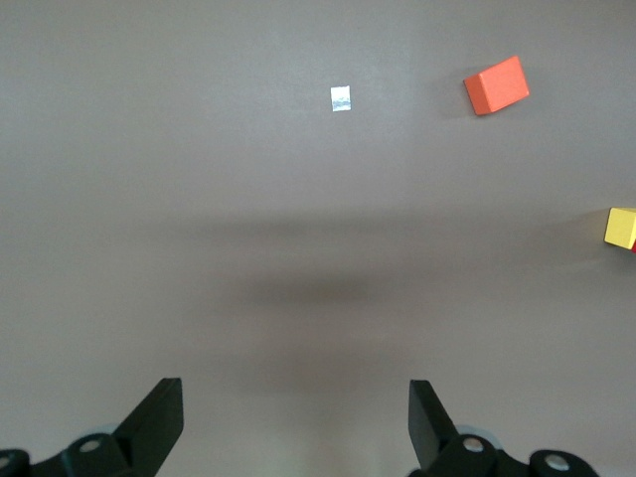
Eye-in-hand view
- Is the small white scrap at (341, 97) to the gripper's left or to its right?
= right
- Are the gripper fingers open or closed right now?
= Open
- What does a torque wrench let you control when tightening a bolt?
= The tightening torque applied
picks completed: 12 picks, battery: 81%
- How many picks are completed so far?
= 12 picks
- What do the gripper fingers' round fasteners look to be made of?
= Metal, by the look of it
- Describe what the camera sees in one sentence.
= A plain grey surface with an orange-red block at upper right, a yellow block partly cut off at the right edge, a small white square, and two black gripper fingers at the bottom.
